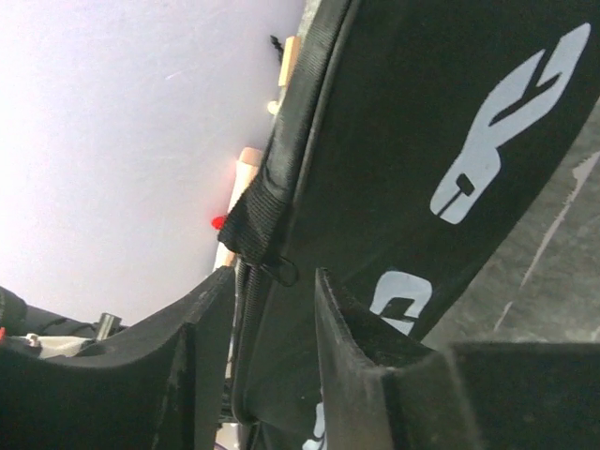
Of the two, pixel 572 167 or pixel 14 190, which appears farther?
pixel 14 190

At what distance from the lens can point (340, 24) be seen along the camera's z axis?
127mm

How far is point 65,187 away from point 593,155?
698mm

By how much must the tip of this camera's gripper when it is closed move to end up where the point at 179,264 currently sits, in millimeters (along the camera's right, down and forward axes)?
(-232, 62, 659)

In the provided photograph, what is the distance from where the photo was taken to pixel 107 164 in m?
0.667

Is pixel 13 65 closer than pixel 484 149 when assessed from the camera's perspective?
No

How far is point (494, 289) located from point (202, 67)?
21.87 inches

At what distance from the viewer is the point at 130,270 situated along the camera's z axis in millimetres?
771

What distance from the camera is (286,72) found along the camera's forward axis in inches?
25.40

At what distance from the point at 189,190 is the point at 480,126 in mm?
628

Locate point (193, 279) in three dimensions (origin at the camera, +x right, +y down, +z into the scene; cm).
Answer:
(-22.1, 11.4, 83.8)

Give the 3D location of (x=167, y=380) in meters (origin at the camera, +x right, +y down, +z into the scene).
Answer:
(-0.023, 0.027, 0.069)

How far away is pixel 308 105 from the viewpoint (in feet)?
0.452

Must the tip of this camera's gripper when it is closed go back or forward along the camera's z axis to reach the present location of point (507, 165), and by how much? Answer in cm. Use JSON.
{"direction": "forward", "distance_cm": 7.4}

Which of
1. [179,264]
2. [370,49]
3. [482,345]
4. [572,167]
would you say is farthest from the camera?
[179,264]

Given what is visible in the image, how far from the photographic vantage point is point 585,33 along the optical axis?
19.3 cm

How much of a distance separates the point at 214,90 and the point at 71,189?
0.950 feet

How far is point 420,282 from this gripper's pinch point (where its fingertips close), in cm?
12.6

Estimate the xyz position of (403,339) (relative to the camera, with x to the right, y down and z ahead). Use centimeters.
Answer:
(2.1, 2.3, 8.2)

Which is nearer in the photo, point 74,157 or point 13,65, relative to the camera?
point 13,65

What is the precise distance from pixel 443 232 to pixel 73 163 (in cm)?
62.3

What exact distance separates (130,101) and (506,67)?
601mm

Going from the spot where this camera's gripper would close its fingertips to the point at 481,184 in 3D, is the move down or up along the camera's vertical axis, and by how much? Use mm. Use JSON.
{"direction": "up", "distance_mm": 40}

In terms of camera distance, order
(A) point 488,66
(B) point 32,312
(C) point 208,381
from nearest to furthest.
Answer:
(C) point 208,381, (A) point 488,66, (B) point 32,312

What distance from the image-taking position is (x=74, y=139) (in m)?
0.630

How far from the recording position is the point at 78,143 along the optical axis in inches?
25.02

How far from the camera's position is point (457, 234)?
0.775 ft
